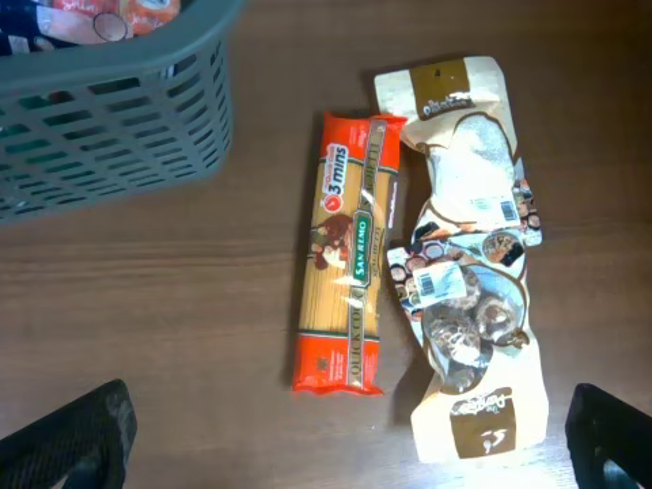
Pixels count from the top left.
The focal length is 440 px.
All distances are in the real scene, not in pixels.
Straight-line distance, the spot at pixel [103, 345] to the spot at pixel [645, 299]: 60.1cm.
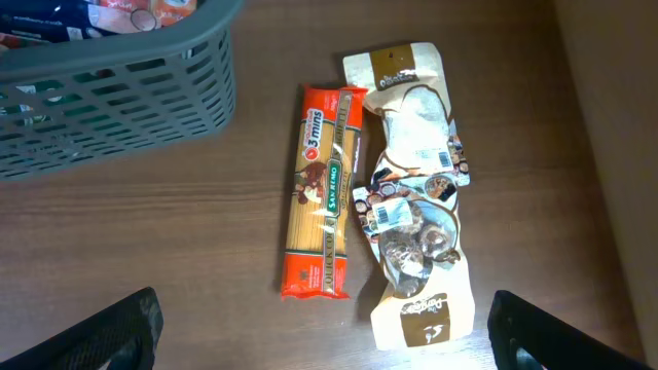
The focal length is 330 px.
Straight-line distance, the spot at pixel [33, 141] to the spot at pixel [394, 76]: 45.1cm.
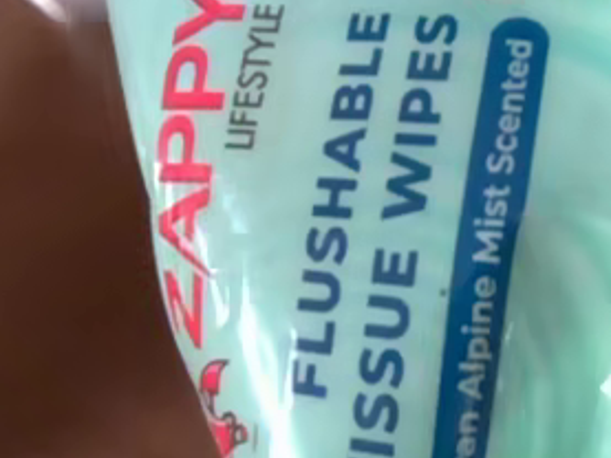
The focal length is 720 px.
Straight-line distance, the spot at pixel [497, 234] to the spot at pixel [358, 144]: 1.5cm.
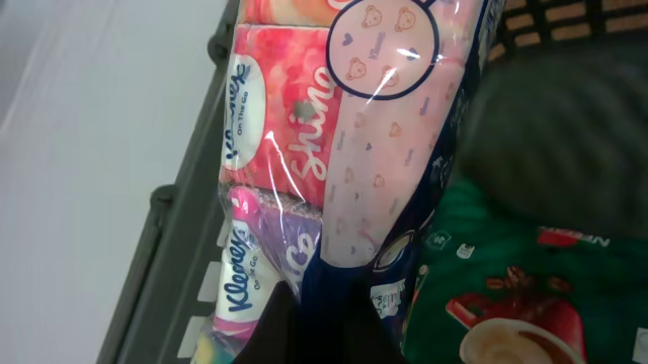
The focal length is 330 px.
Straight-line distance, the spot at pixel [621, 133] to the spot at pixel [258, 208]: 28.3cm.
